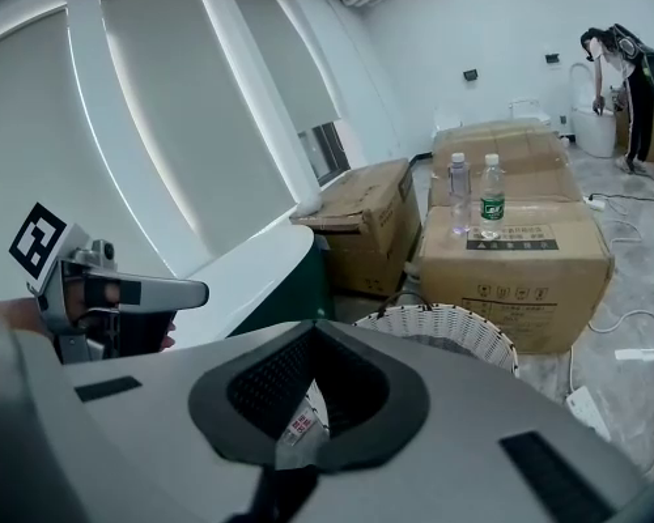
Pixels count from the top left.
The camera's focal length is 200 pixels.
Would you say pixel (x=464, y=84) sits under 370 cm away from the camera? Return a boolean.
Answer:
true
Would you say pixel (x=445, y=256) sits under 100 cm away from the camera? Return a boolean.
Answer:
true
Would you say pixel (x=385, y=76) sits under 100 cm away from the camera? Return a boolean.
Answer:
false
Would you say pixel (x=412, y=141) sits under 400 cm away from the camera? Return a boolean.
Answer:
true
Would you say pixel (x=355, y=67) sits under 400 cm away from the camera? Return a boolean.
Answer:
true
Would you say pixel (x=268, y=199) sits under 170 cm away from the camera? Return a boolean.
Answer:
true
